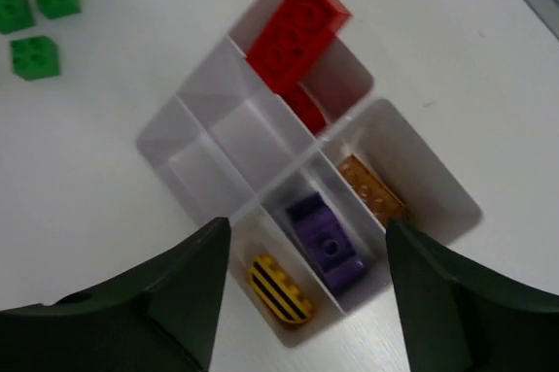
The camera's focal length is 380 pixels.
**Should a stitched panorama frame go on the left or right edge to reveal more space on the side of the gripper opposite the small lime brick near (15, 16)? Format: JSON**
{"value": "right"}

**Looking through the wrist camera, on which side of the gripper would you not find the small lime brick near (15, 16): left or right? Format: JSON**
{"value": "right"}

